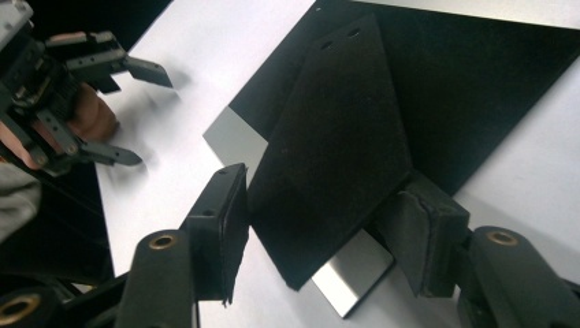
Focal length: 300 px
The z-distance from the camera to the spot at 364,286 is 11 centimeters.
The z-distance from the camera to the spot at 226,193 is 8 centimeters.
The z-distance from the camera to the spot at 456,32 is 14 centimeters.
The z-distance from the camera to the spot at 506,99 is 11 centimeters.
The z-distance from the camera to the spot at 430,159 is 12 centimeters.
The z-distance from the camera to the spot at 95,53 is 27 centimeters.
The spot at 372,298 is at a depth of 11 centimeters.
